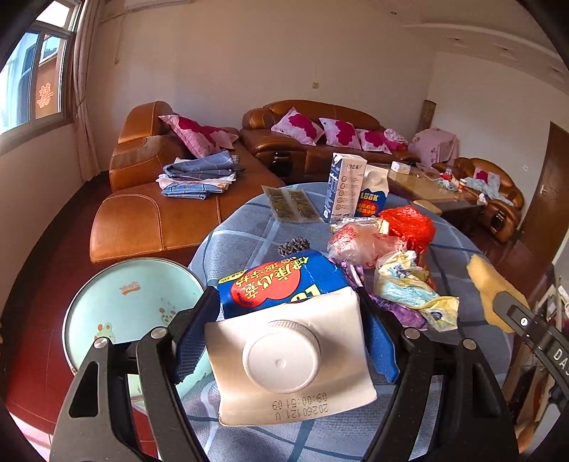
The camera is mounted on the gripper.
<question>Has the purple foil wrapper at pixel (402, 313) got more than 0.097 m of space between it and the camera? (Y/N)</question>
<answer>Y.</answer>
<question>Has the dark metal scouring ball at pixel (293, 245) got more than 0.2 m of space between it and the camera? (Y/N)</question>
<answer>Y.</answer>
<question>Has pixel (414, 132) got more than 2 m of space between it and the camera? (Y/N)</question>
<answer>Y.</answer>
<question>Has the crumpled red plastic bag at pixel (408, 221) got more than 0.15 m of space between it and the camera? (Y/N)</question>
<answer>Y.</answer>
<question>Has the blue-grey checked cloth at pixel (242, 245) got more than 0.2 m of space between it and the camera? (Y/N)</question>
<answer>Y.</answer>
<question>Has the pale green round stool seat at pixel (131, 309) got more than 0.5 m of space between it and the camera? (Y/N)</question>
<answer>N.</answer>
